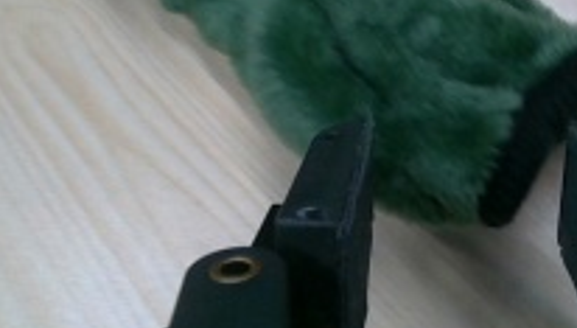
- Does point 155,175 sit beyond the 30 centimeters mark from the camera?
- No.
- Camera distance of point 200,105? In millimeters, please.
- Approx. 167 millimeters.
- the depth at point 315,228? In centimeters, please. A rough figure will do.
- Approx. 7 centimeters.
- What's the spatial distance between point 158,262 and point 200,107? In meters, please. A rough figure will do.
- Approx. 0.04 meters.
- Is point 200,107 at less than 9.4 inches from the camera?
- Yes.
